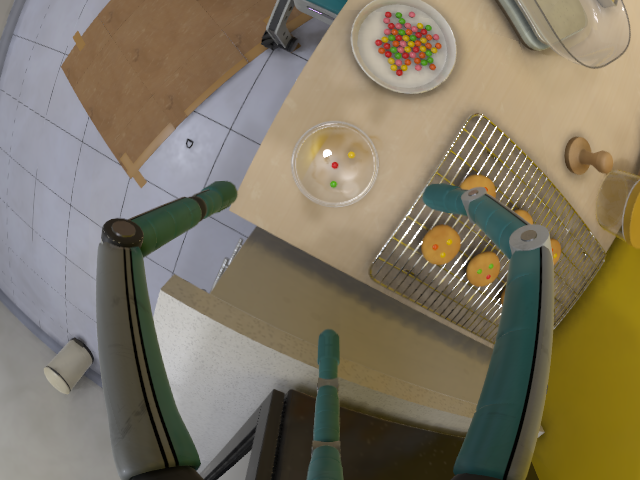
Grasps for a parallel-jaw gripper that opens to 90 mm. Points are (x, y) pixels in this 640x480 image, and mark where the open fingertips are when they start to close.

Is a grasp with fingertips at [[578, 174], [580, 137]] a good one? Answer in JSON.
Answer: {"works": false, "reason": "misses"}

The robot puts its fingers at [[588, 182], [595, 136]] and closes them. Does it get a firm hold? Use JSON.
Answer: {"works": true}

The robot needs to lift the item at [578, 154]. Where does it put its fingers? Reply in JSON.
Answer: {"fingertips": [[590, 177], [595, 141]]}

